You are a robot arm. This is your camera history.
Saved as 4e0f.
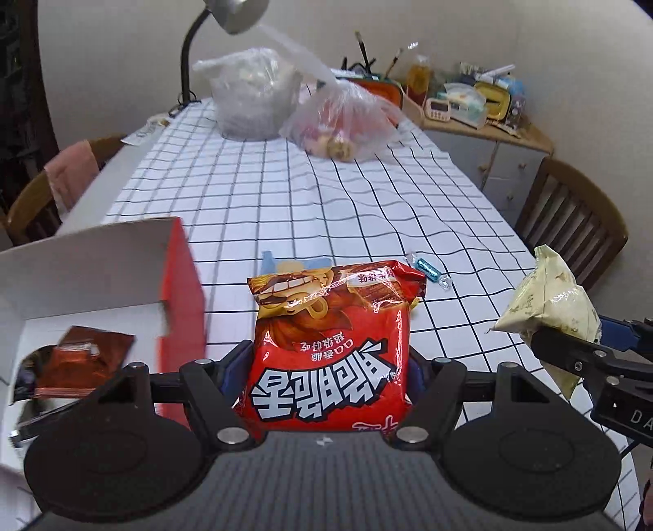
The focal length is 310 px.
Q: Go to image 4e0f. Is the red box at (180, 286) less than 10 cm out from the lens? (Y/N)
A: N.
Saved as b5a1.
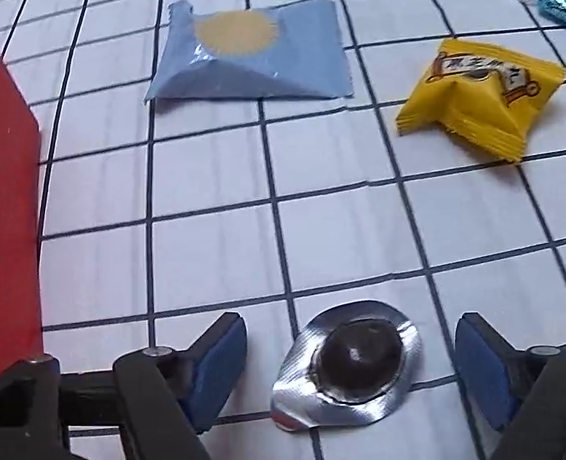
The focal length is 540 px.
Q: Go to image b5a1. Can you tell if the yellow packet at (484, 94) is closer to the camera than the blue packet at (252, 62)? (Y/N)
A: Y.
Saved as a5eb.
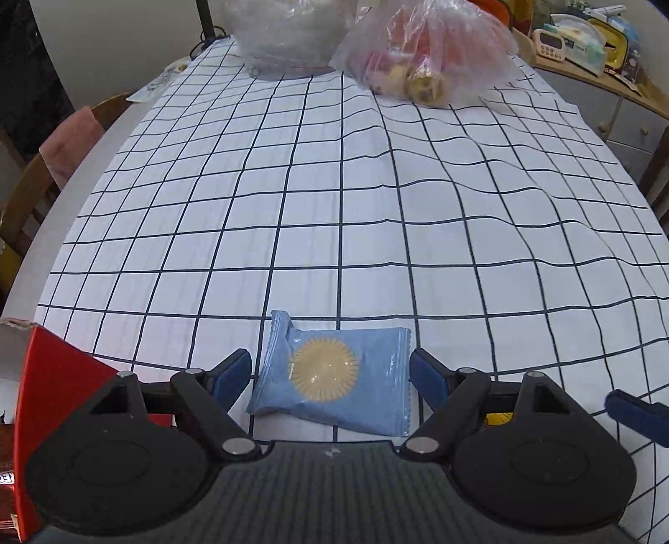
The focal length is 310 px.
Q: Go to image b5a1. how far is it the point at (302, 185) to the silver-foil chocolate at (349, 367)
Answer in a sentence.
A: My estimate is 7.3 cm.
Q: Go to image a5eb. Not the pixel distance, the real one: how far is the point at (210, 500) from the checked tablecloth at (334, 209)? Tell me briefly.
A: About 21.9 cm apart.
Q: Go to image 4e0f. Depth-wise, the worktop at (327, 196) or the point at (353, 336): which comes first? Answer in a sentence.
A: That would be the point at (353, 336).
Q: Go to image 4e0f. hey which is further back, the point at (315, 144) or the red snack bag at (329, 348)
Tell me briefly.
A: The point at (315, 144).
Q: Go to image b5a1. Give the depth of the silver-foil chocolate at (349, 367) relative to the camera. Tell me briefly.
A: Roughly 15.7 cm from the viewpoint.
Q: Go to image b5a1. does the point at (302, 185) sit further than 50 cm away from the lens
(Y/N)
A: N.
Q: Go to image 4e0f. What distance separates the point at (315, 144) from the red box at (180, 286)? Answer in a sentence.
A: It's about 43.9 cm.
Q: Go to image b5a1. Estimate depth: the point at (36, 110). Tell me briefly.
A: Roughly 23.9 cm.
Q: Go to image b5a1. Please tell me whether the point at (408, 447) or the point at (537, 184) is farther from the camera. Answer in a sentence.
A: The more distant is the point at (537, 184).
